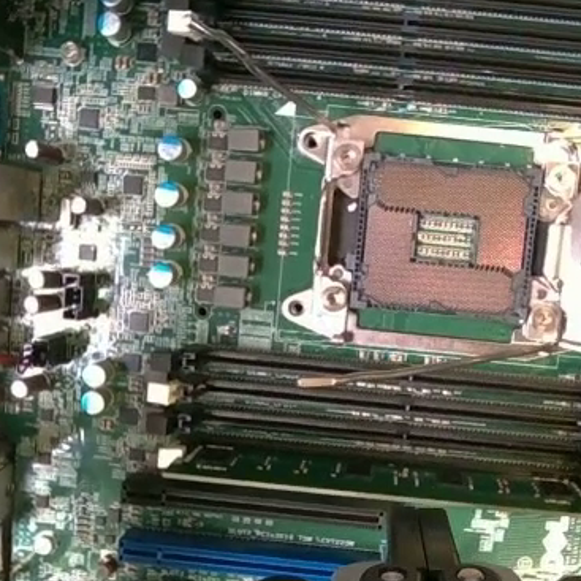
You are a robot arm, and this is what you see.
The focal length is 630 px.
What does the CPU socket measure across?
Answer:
Probably around 5.9 centimeters.
